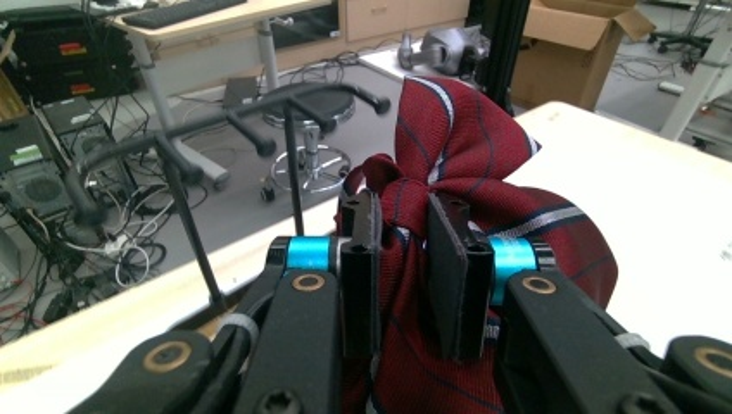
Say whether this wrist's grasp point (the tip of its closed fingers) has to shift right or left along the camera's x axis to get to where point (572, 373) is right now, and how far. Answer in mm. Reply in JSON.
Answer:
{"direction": "right", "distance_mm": 18}

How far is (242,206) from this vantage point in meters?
1.510

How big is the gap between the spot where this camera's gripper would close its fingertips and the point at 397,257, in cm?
1.8

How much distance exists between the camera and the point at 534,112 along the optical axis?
2.361ft

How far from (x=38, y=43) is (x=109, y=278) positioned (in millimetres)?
1667

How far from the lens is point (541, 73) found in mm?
2004

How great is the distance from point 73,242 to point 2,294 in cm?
23.7

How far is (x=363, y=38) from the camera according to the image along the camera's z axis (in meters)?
2.926

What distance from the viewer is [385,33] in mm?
3035

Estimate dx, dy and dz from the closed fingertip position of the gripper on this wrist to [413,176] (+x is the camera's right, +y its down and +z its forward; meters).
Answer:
(0.006, -0.017, 0.011)

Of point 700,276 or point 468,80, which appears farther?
point 468,80

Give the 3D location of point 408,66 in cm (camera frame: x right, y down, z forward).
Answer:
(28.4, -95.3, 253.3)

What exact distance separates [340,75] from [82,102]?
155.0 cm

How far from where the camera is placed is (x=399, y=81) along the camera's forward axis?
2472 mm

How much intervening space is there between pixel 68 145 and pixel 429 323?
161.4 cm

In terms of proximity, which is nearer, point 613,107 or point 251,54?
point 251,54

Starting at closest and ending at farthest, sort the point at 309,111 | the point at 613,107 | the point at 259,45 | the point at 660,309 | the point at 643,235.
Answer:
1. the point at 309,111
2. the point at 660,309
3. the point at 643,235
4. the point at 259,45
5. the point at 613,107

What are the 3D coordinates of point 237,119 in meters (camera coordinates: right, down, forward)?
(-0.081, -0.055, 0.234)

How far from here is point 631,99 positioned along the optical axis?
2.337 meters

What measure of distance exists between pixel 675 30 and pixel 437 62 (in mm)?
2217

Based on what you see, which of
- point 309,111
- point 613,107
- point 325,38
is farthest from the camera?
point 325,38

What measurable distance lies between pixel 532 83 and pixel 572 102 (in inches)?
9.32

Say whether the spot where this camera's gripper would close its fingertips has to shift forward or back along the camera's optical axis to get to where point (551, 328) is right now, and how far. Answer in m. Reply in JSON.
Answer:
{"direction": "back", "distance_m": 0.055}

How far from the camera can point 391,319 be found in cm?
9.5

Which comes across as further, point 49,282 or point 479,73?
point 479,73

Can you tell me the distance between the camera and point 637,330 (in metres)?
0.335

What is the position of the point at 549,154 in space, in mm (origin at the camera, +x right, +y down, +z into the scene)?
(278, -80, 567)
